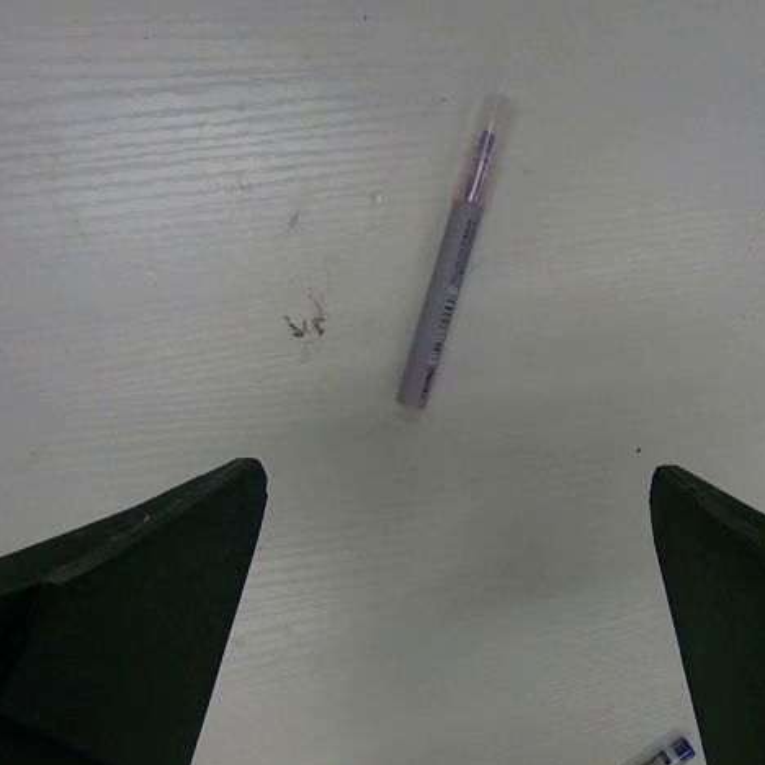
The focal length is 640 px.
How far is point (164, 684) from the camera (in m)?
0.104
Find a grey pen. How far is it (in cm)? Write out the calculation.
Pixel: (451, 270)
Opposite edges: (409, 408), (494, 118)
Apparent size = √((494 - 409)² + (408 - 118)²) = 302 px
Actual size ≈ 10.9 cm
Depth = focal length × actual size / apparent size = 640 × 10.9 / 302 = 23.1 cm
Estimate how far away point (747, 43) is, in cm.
24.0
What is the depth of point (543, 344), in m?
0.248
